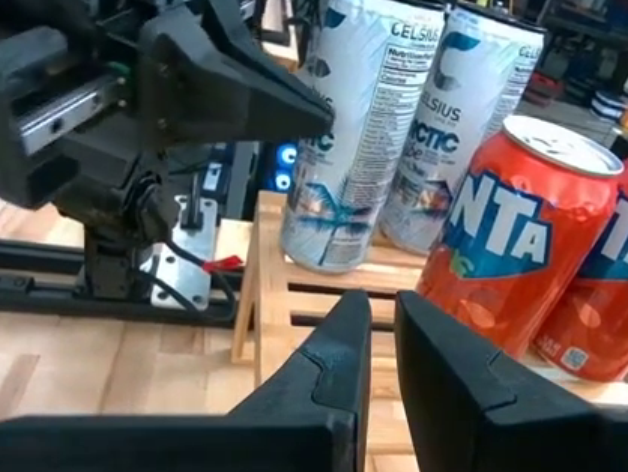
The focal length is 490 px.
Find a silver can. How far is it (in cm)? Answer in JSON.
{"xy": [490, 48], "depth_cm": 26.3}
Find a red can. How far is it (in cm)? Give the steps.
Pixel: (534, 205)
Endpoints: (460, 190), (579, 265)
Size in pixels = √((579 - 460)² + (265 - 190)²) = 141 px
Physical size ≈ 6.0 cm
Depth = focal length × physical size / size in pixels = 490 × 6.0 / 141 = 20.9 cm
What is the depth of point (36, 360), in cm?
38.3
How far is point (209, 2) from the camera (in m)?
0.208
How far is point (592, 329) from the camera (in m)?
0.249
